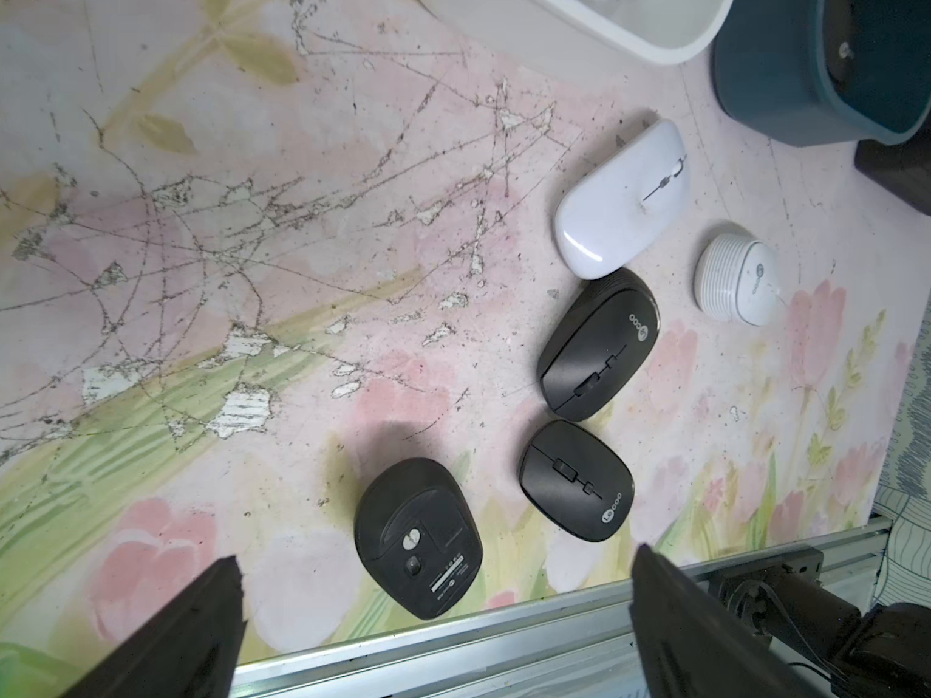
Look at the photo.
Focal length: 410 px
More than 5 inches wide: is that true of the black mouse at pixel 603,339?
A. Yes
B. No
B
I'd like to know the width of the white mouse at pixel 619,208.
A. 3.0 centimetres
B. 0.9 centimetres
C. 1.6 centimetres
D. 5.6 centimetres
D
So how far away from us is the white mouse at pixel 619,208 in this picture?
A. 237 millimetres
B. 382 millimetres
A
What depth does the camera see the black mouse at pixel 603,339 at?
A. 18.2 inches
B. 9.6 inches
B
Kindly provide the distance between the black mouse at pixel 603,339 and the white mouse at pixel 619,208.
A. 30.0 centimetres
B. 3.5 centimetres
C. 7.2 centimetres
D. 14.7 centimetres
C
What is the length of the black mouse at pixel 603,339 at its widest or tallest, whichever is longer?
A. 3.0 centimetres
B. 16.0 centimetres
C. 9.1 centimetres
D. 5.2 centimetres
C
